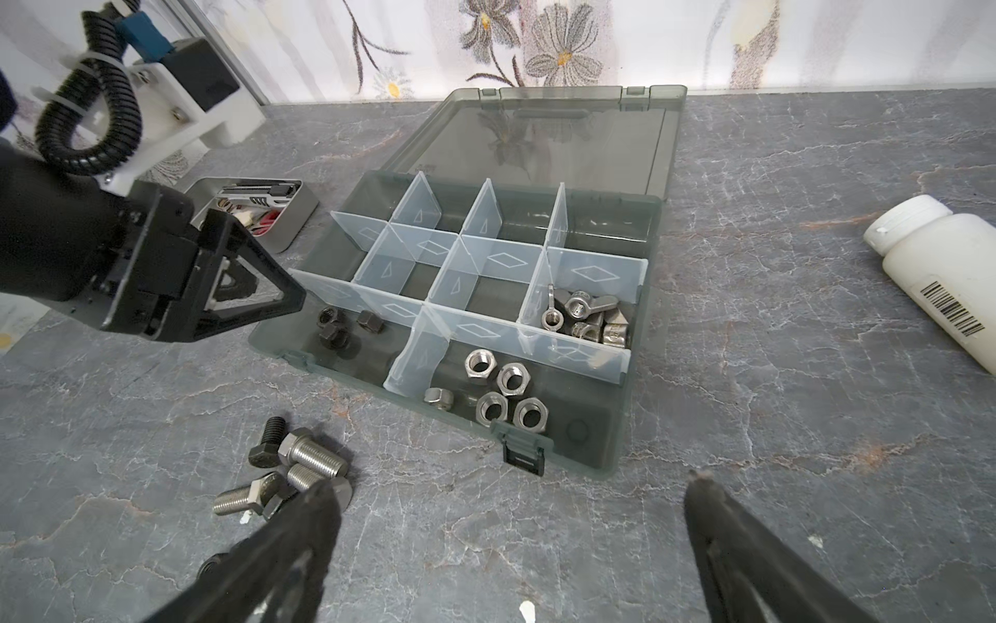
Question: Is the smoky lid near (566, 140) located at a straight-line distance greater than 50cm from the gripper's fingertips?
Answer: No

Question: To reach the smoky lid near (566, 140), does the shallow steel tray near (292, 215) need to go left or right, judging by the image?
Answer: Right

